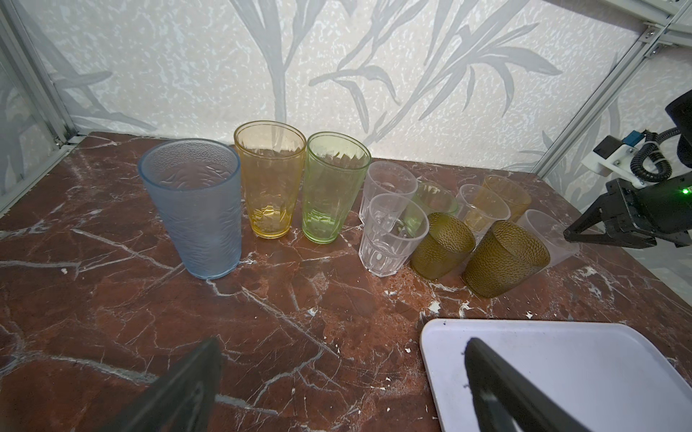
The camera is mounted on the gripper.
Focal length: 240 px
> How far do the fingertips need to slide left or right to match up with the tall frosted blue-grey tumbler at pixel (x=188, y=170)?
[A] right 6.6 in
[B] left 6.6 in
B
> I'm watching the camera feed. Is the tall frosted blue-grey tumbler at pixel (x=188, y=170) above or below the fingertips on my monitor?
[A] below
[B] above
B
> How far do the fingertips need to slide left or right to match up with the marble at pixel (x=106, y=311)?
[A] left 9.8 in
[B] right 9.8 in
A
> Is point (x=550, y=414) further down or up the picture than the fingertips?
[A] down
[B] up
A
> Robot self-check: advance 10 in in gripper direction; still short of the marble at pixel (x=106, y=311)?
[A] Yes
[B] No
B
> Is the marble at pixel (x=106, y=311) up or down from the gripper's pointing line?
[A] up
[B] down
B
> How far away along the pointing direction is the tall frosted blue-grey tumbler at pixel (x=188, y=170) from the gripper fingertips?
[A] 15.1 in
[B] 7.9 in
B
